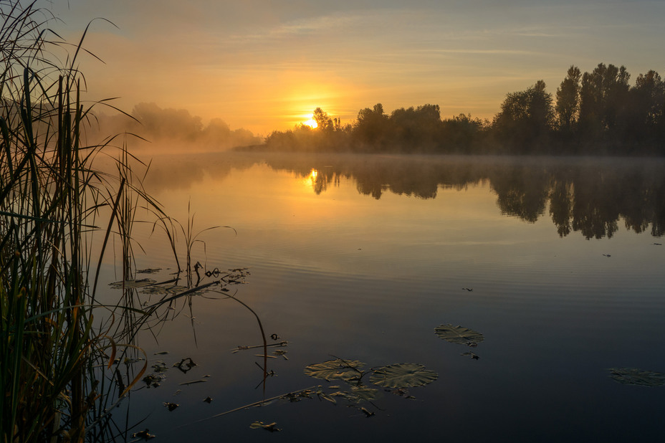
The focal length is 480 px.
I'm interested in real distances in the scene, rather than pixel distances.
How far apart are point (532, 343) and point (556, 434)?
1190 mm

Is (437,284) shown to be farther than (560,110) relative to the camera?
No

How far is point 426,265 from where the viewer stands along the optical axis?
19.9ft

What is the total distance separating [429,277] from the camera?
18.2ft

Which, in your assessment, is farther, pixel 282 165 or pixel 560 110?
pixel 560 110

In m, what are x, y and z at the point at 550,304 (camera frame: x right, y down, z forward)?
(2.14, 0.81, 4.69)

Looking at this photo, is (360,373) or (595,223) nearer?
(360,373)

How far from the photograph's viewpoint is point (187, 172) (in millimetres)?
22931

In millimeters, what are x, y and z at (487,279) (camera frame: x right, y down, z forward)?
(1777, 668, 5477)

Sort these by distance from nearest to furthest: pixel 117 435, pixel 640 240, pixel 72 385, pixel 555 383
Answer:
pixel 72 385 < pixel 117 435 < pixel 555 383 < pixel 640 240

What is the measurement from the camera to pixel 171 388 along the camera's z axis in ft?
9.79

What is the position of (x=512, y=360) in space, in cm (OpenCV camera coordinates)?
(130, 101, 347)

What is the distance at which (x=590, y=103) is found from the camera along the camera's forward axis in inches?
1966

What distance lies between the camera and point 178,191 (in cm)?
1401

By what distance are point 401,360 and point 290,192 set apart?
11563 millimetres

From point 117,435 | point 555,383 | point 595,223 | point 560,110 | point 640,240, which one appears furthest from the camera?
point 560,110

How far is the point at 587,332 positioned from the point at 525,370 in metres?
1.07

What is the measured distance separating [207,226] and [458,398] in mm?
6340

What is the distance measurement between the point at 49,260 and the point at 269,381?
5.15 feet

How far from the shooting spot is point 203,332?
12.7 feet

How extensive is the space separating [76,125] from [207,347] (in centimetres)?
209

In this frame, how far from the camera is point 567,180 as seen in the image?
2062 cm

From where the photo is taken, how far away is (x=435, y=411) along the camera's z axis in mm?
2837
